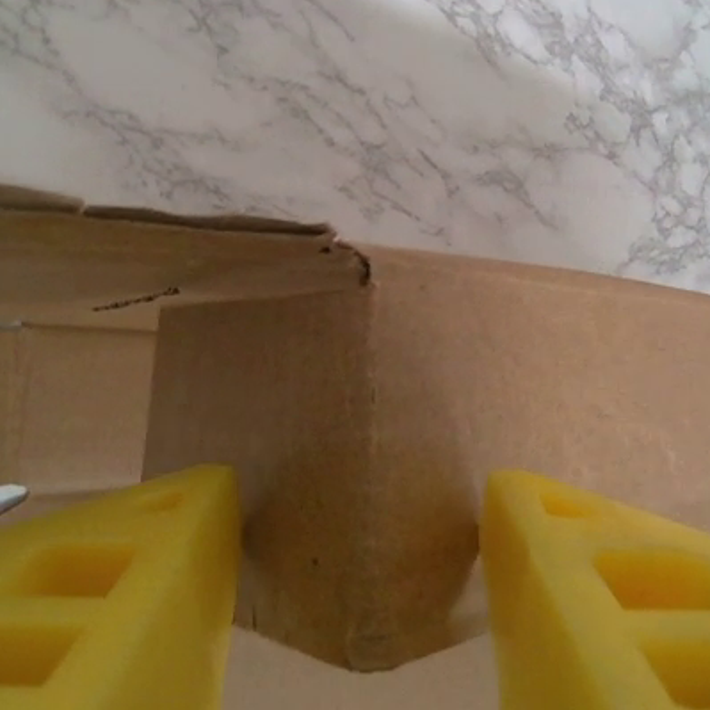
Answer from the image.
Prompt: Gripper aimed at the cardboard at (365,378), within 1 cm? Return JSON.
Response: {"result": false}

